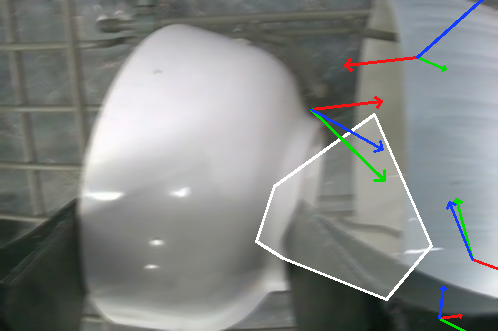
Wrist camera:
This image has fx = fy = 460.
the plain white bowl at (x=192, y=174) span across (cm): 5.9
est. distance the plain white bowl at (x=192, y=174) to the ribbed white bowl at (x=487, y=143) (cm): 7.8
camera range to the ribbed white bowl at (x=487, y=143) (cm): 11.8
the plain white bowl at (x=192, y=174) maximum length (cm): 8.8
